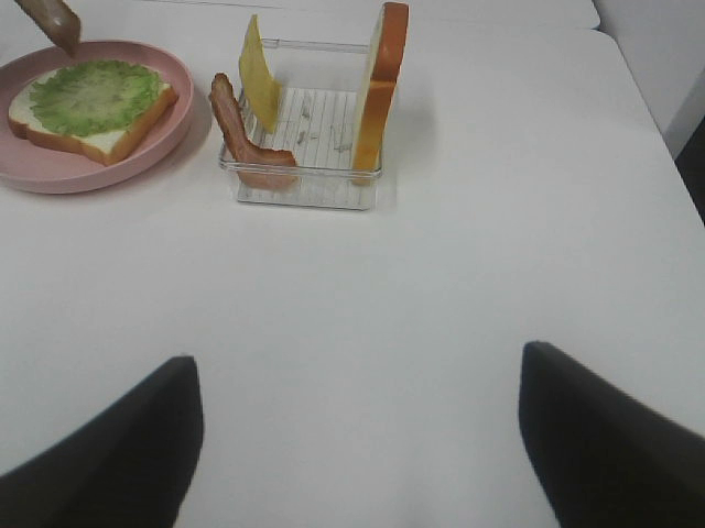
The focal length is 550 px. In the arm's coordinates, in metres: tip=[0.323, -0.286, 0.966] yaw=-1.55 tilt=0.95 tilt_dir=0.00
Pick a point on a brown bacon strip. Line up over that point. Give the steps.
Brown bacon strip: pixel (226, 109)
Going straight down, the gripper lands at: (330, 527)
Error right in the picture ≈ -0.088 m
Error up in the picture ≈ 0.294 m
Picture right, in the arm's axes = (cos(yaw), sin(yaw)) = (cos(-1.55), sin(-1.55)) = (0.021, -1.000)
Picture up, in the arm's axes = (-sin(yaw), cos(yaw)) = (1.000, 0.021)
Move = error right · picture right + error up · picture up = -0.088 · (0.021, -1.000) + 0.294 · (1.000, 0.021) = (0.292, 0.094) m
Target = tip + move = (0.323, -0.286) + (0.292, 0.094) = (0.615, -0.192) m
Length of the move = √(0.292² + 0.094²) = 0.307 m
Lined up before the move (within 0.02 m)? 0.307 ≥ 0.02, so no
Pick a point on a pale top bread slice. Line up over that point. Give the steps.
Pale top bread slice: pixel (386, 54)
Going straight down, the gripper lands at: (330, 527)
Error right in the picture ≈ 0.035 m
Error up in the picture ≈ 0.302 m
Picture right, in the arm's axes = (cos(yaw), sin(yaw)) = (cos(-1.55), sin(-1.55)) = (0.021, -1.000)
Picture up, in the arm's axes = (-sin(yaw), cos(yaw)) = (1.000, 0.021)
Move = error right · picture right + error up · picture up = 0.035 · (0.021, -1.000) + 0.302 · (1.000, 0.021) = (0.303, -0.029) m
Target = tip + move = (0.323, -0.286) + (0.303, -0.029) = (0.626, -0.315) m
Length of the move = √(0.303² + (-0.029)²) = 0.304 m
Lined up before the move (within 0.02 m)? 0.304 ≥ 0.02, so no
